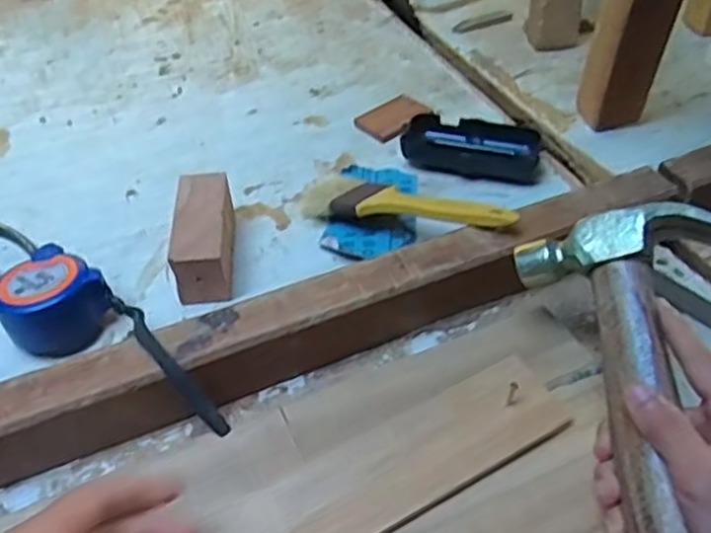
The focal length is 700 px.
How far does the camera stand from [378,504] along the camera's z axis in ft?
1.15

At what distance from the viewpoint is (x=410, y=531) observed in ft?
1.13

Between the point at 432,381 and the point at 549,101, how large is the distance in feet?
1.16

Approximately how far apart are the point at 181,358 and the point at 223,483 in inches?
2.78

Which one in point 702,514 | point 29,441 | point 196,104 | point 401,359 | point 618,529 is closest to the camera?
point 702,514

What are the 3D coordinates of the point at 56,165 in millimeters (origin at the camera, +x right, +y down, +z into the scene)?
(-254, -86, 599)

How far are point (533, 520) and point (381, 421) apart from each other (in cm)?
9.1

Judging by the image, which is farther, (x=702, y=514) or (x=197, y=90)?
(x=197, y=90)

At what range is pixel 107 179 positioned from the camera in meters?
0.58

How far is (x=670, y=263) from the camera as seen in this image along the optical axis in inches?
19.38

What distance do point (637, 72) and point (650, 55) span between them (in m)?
0.02

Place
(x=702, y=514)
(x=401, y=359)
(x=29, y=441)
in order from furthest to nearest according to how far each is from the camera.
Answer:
(x=401, y=359) → (x=29, y=441) → (x=702, y=514)

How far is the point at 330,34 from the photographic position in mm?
757

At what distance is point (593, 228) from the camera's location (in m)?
0.38

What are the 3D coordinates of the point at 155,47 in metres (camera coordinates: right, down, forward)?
(-0.211, -0.231, 0.743)

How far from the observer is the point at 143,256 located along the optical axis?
20.35 inches

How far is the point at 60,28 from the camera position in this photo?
0.78 metres

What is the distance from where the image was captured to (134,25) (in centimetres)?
78.0

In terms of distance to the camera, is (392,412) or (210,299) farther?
(210,299)

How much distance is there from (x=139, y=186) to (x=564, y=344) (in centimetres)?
35.8

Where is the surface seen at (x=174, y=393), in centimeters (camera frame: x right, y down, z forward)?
(-9.9, 6.9, 38.2)

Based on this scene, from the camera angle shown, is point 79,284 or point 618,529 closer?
point 618,529

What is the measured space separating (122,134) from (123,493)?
0.42m
